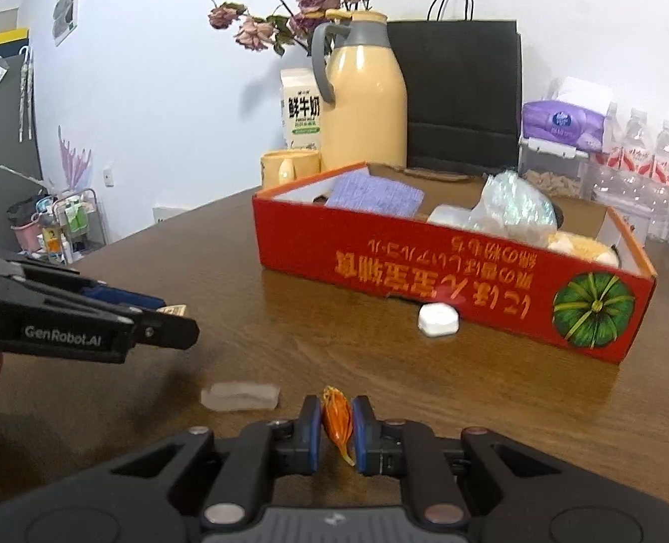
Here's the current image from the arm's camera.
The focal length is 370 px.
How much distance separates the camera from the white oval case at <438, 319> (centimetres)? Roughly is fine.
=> 25cm
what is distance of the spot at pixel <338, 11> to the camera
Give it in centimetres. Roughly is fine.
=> 46cm
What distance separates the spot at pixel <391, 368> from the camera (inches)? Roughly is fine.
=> 9in
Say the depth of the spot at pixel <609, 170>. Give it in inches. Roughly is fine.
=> 20in
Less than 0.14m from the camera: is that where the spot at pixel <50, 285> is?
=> No
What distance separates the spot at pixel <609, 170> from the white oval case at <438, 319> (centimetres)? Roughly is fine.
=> 52cm
